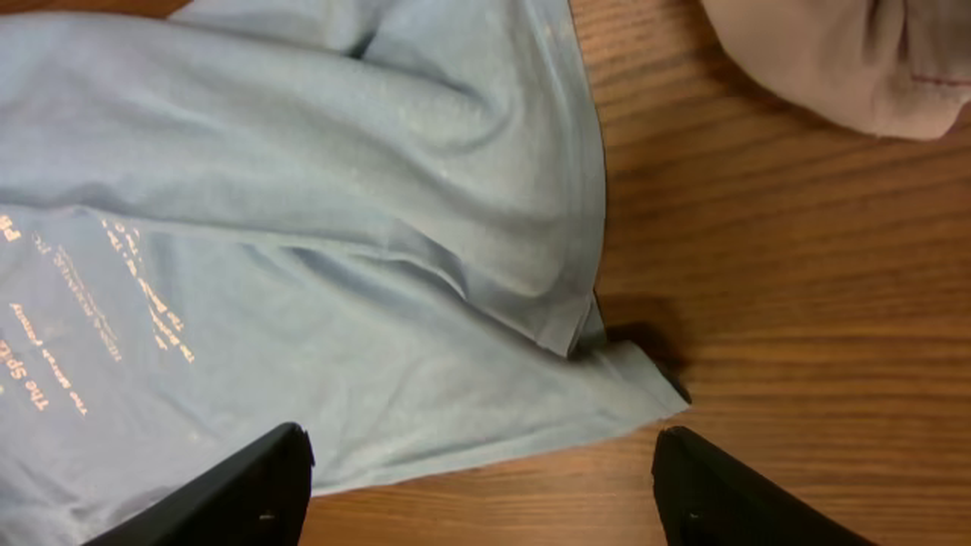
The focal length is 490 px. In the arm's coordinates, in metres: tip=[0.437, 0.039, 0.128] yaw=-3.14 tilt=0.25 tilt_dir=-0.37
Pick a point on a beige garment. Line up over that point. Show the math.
Beige garment: pixel (865, 59)
Going straight down, the gripper lands at: (551, 254)
Error right in the image ≈ 0.087 m
Error up in the image ≈ 0.076 m
Image right, in the arm's axes = (cos(yaw), sin(yaw)) = (cos(-3.14), sin(-3.14)) = (-1.000, -0.002)
Image up, in the arm's axes = (-sin(yaw), cos(yaw)) = (0.002, -1.000)
Move = error right × image right + error up × image up = 0.087 × (-1.000, -0.002) + 0.076 × (0.002, -1.000) = (-0.087, -0.076) m
New position = tip + move = (0.437, 0.039) + (-0.087, -0.076) = (0.350, -0.037) m
Length of the move = √((-0.087)² + (-0.076)²) = 0.116 m
Lined up to begin with (within 0.02 m)? 0.116 ≥ 0.02, so no
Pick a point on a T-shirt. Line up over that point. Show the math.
T-shirt: pixel (301, 169)
Going straight down, the gripper lands at: (551, 254)
Error right in the image ≈ -0.121 m
Error up in the image ≈ 0.032 m
Image right, in the arm's axes = (cos(yaw), sin(yaw)) = (cos(-3.14), sin(-3.14)) = (-1.000, -0.002)
Image up, in the arm's axes = (-sin(yaw), cos(yaw)) = (0.002, -1.000)
Move = error right × image right + error up × image up = -0.121 × (-1.000, -0.002) + 0.032 × (0.002, -1.000) = (0.121, -0.032) m
New position = tip + move = (0.437, 0.039) + (0.121, -0.032) = (0.558, 0.007) m
Length of the move = √(0.121² + (-0.032)²) = 0.125 m
Lined up to begin with (within 0.02 m)? 0.125 ≥ 0.02, so no
